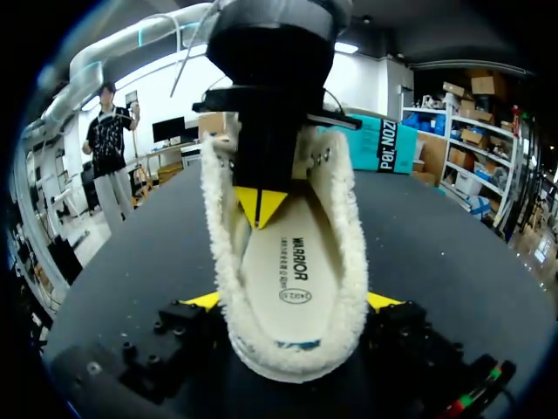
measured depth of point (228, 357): 7.7 cm
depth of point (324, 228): 14.8 cm
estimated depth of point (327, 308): 7.9 cm
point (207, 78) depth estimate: 221.7 cm
